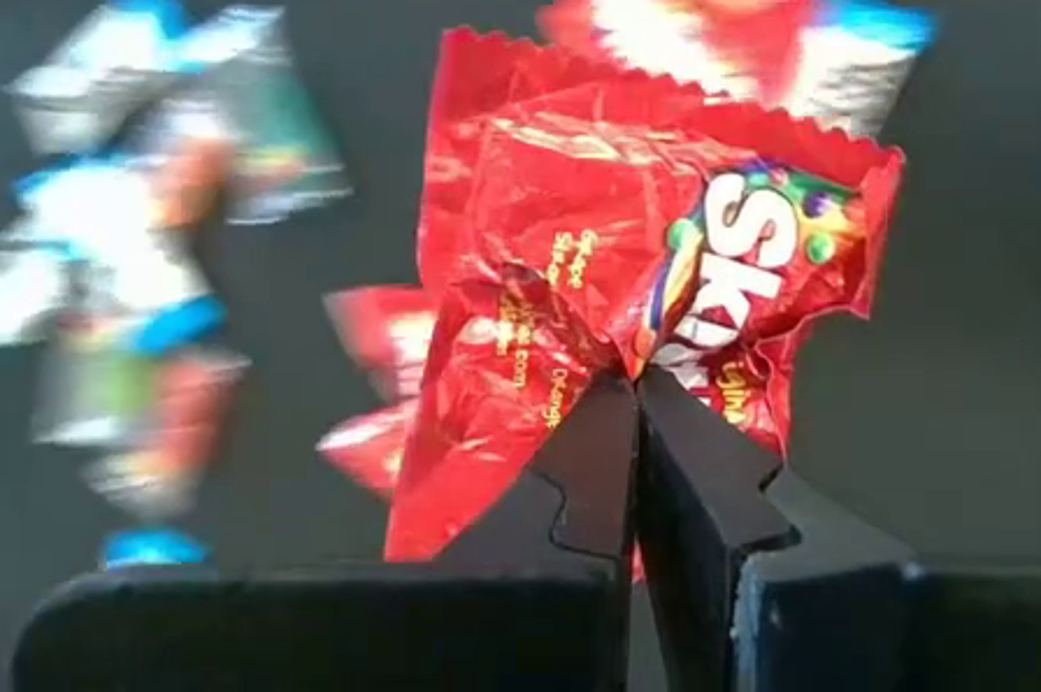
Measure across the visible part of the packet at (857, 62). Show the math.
Real size: about 3.0 cm
Endpoints: (802, 42), (905, 80)
Size in pixels = sqrt((905 - 802)^2 + (80 - 42)^2) = 110 px
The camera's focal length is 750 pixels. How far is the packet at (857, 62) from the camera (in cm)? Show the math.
Distance from the camera = focal length * real size / size in pixels = 750 * 3.0 / 110 = 20.5 cm
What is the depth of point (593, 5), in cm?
22.3
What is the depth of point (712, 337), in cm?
10.3
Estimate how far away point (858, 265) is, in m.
0.10
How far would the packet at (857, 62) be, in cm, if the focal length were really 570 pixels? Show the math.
Distance from the camera = focal length * real size / size in pixels = 570 * 3.0 / 110 = 15.5 cm
